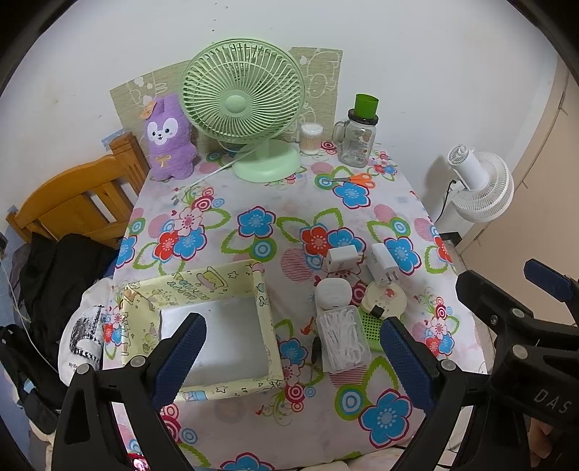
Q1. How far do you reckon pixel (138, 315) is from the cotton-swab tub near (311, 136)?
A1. ~52.7 cm

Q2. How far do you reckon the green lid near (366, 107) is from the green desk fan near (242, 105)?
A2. ~27.0 cm

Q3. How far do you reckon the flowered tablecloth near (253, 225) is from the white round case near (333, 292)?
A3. ~20.5 cm

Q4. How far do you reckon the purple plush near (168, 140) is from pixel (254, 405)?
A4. ~56.0 cm

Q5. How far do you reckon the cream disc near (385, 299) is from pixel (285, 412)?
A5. ~23.0 cm

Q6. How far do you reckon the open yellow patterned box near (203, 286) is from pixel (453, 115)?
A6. ~89.9 cm

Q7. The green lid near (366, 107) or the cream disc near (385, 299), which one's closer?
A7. The cream disc

